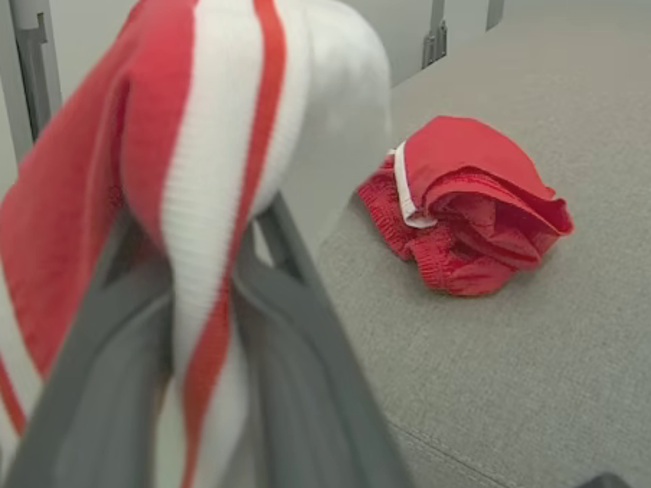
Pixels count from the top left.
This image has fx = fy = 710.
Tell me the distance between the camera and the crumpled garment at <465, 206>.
Along the camera's viewing axis, the crumpled garment at <465, 206> is 511 mm out.
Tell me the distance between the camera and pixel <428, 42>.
Along the camera's viewing axis, pixel <428, 42> is 1598 mm out.
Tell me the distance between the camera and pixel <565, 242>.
Along the camera's viewing axis, pixel <565, 242> is 586 mm out.
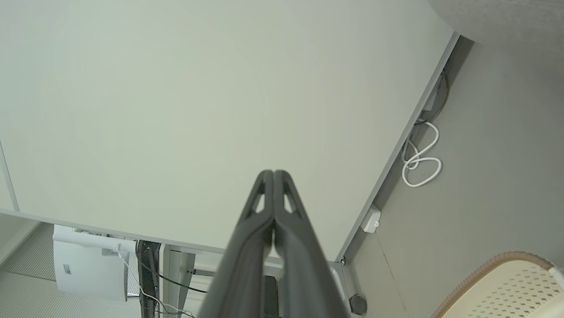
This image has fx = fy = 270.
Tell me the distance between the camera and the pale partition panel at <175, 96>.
Along the camera's viewing axis, the pale partition panel at <175, 96> is 688 mm out.
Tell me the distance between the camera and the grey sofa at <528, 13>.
Along the camera's viewing axis, the grey sofa at <528, 13> is 204 mm out.
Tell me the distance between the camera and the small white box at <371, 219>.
Along the camera's viewing axis, the small white box at <371, 219> is 944 mm out.
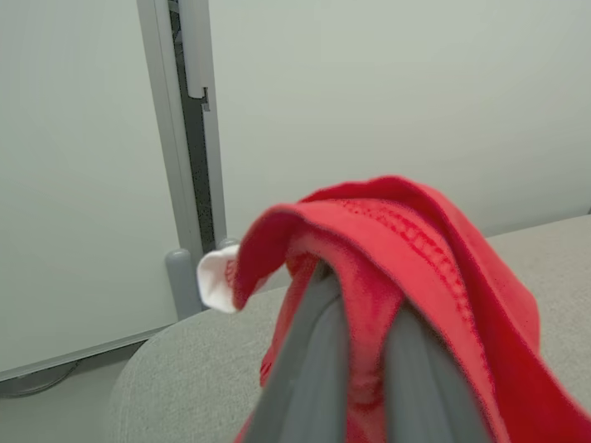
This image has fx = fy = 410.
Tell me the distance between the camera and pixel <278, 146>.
Along the camera's viewing axis, pixel <278, 146> is 625 mm out.
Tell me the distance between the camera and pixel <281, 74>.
Along the camera's viewing axis, pixel <281, 74> is 562 mm out.
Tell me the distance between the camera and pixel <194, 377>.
Along the camera's viewing axis, pixel <194, 377> is 372 mm out.
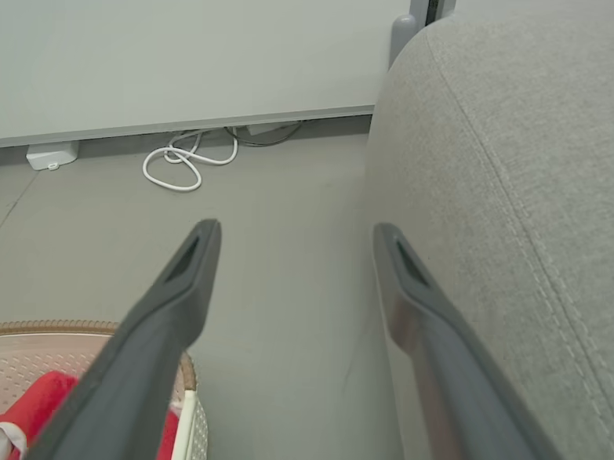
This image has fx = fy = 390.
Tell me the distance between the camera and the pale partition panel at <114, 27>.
Along the camera's viewing axis, the pale partition panel at <114, 27> is 579 mm out.
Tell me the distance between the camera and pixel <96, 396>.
Along the camera's viewing axis, pixel <96, 396> is 60 mm out.
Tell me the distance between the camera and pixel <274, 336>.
Along the camera's viewing axis, pixel <274, 336> is 511 mm out.
